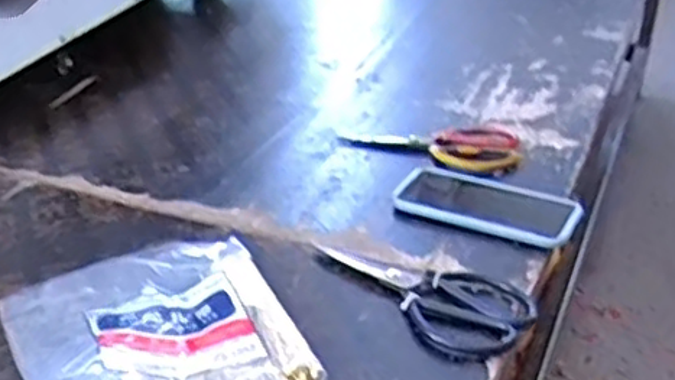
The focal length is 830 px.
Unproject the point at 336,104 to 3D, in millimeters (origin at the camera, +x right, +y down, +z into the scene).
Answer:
(-2, -103, 1027)

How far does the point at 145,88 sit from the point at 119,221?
329 millimetres

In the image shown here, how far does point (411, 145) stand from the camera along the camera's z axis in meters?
0.922

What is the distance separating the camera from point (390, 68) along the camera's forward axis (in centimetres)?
113.5

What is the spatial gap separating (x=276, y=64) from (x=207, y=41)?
138 millimetres

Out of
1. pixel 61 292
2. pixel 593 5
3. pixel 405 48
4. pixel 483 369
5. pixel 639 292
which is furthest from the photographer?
pixel 639 292

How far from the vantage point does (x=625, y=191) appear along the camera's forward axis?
169.8cm

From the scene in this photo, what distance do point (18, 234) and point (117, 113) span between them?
277mm

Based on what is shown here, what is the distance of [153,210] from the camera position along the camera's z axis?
0.803 meters

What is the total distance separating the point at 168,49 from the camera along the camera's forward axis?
119.9 cm

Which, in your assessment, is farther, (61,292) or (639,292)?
(639,292)

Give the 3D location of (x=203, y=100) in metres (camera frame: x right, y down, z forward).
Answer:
(-0.167, -0.111, 1.045)

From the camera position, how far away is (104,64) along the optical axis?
1116 mm

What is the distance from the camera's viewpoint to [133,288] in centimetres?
67.4

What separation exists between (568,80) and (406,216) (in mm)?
388

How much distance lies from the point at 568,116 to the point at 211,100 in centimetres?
43.1

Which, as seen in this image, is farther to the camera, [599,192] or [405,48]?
[599,192]

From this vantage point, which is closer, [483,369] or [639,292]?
[483,369]

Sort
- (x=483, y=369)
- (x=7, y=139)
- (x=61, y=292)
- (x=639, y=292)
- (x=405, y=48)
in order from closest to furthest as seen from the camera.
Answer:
1. (x=483, y=369)
2. (x=61, y=292)
3. (x=7, y=139)
4. (x=405, y=48)
5. (x=639, y=292)

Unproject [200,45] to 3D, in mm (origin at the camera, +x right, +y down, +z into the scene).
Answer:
(-197, -207, 1213)

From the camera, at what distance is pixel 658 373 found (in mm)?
1367

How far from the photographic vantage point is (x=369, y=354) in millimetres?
614

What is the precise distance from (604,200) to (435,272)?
1.067m
